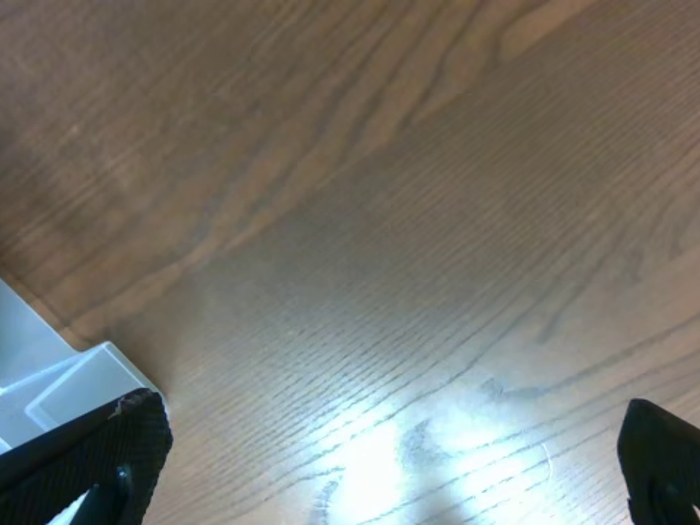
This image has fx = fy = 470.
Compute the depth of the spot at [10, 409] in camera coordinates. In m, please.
0.347 metres
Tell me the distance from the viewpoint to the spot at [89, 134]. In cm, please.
31.6 centimetres
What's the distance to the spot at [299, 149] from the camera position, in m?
0.312 metres
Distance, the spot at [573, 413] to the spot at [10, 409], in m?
0.403 metres
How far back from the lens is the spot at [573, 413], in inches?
13.4 inches
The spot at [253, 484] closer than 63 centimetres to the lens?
yes
